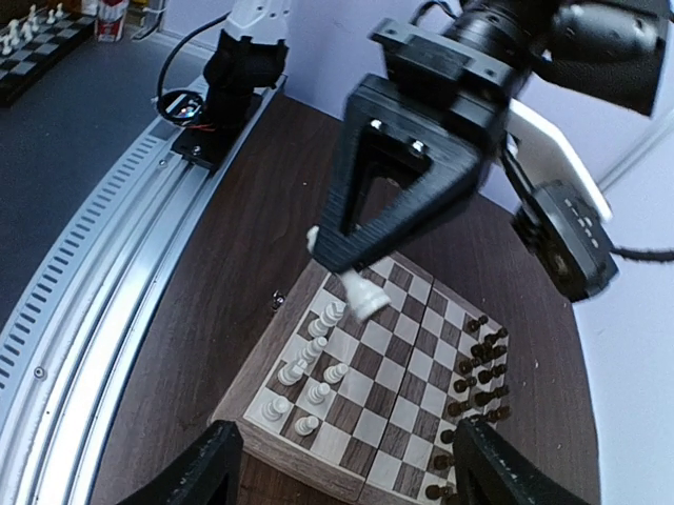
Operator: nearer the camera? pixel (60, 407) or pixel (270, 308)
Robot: pixel (60, 407)
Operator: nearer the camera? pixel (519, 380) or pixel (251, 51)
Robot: pixel (251, 51)
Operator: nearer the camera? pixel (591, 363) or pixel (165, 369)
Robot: pixel (165, 369)
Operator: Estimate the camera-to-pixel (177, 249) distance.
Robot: 34.2 cm
